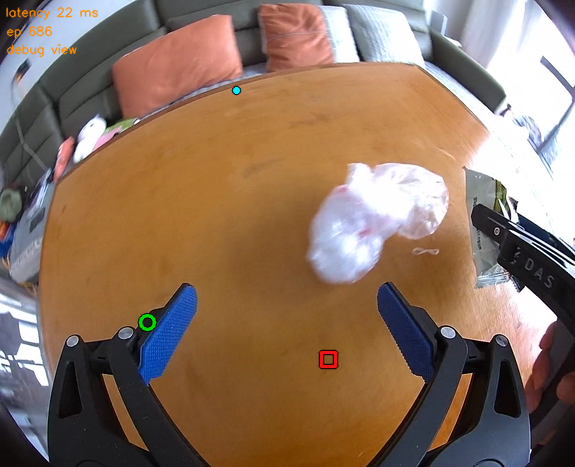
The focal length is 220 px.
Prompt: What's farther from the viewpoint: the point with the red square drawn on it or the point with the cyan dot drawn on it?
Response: The point with the cyan dot drawn on it

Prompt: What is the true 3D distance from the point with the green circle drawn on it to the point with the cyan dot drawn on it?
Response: 31.0 centimetres

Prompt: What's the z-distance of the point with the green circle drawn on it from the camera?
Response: 7.0 centimetres

